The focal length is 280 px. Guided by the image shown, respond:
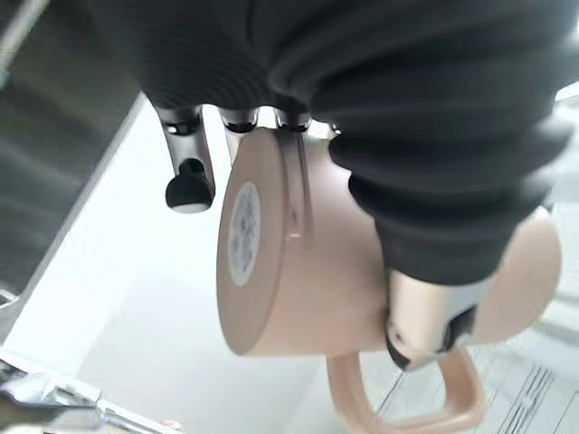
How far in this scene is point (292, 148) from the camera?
8.3 cm

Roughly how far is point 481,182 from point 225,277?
102 millimetres

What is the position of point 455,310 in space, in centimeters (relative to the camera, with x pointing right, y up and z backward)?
(4.2, -2.0, -7.4)

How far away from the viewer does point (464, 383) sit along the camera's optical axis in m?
0.12

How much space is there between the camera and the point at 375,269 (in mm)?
83

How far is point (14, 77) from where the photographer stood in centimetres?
28.4

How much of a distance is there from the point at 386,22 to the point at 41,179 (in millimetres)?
393

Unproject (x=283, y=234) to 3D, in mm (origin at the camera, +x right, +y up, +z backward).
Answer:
(-3, 0, -78)

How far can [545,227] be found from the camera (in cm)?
10.9

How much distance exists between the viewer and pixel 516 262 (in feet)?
0.34

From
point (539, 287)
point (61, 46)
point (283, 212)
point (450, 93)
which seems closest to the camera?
point (450, 93)

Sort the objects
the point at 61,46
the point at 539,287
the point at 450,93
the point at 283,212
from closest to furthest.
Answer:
the point at 450,93 < the point at 283,212 < the point at 539,287 < the point at 61,46

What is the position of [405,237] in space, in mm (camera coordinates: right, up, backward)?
(24, -1, -61)

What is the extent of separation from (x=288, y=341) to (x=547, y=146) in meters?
0.07

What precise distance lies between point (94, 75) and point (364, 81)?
0.37 metres

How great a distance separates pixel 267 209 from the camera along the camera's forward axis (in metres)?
0.09

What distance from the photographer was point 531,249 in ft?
0.34

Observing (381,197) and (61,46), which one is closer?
(381,197)

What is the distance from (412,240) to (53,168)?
38.6 cm

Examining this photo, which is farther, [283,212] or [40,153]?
[40,153]

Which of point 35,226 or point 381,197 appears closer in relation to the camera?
point 381,197

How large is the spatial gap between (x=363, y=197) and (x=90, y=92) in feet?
1.21

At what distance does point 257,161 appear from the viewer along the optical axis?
97 mm
